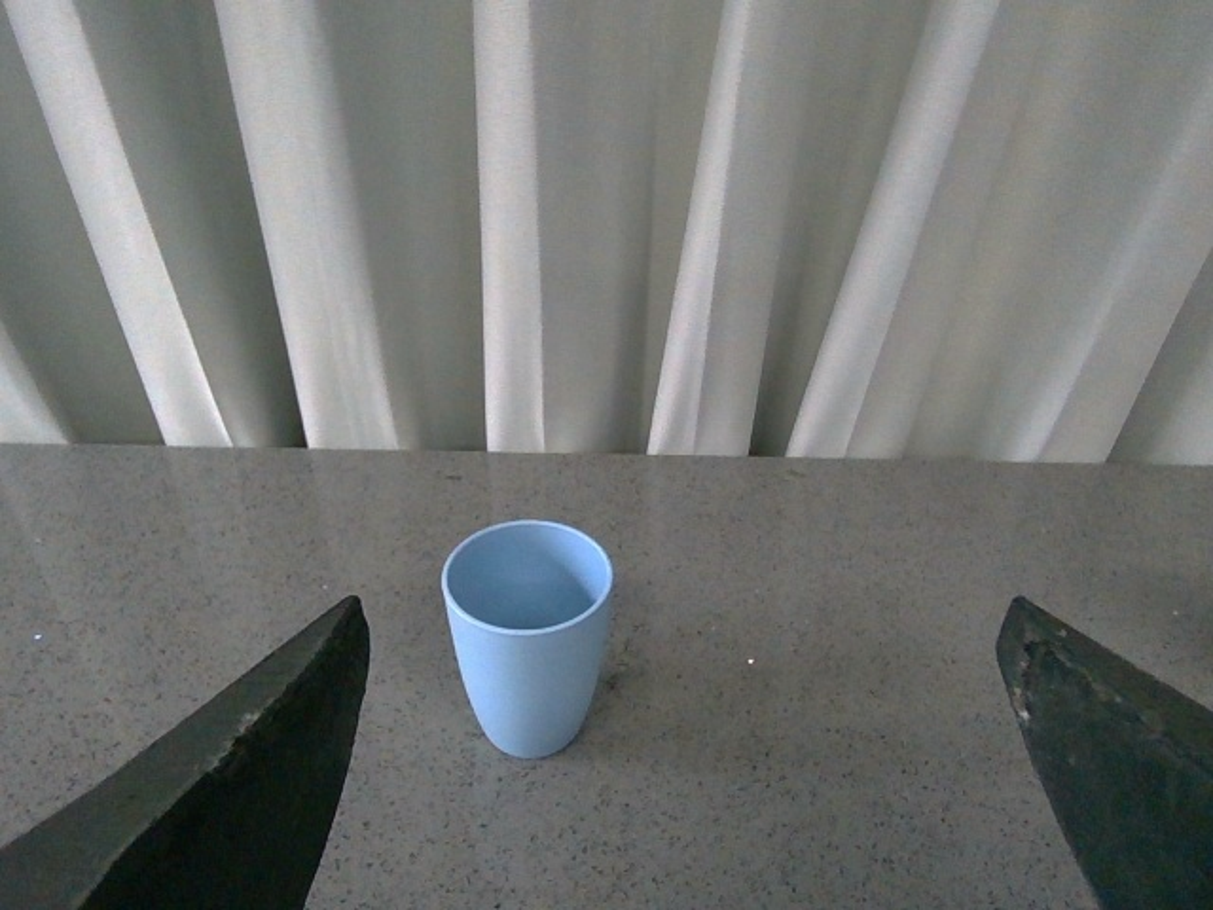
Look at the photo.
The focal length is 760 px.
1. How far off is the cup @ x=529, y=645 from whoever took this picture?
about 31.7 centimeters
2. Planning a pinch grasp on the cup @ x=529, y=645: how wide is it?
about 7.0 centimeters
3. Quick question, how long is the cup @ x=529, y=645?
about 11.8 centimeters
